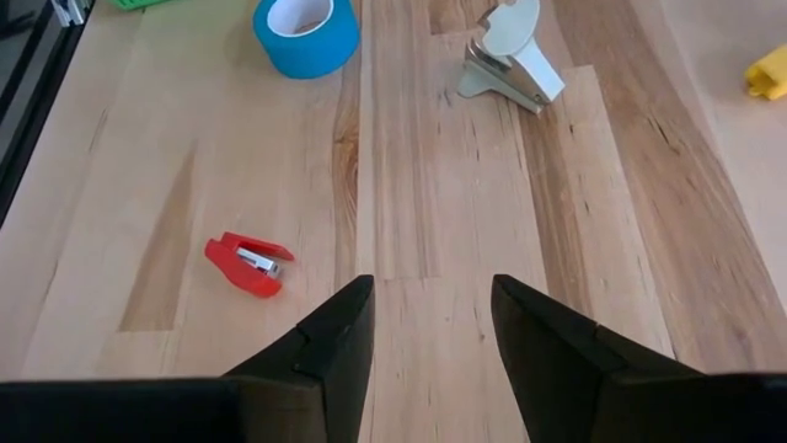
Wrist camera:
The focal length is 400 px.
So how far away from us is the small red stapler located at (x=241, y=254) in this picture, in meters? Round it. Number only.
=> 0.19
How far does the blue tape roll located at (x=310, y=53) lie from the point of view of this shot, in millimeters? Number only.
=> 235
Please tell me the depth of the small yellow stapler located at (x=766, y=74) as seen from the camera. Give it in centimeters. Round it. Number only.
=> 19
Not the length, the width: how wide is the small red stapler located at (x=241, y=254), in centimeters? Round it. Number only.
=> 2
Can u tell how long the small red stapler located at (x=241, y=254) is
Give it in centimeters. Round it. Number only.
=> 4
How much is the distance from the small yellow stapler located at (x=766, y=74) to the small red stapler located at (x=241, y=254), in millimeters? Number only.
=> 263
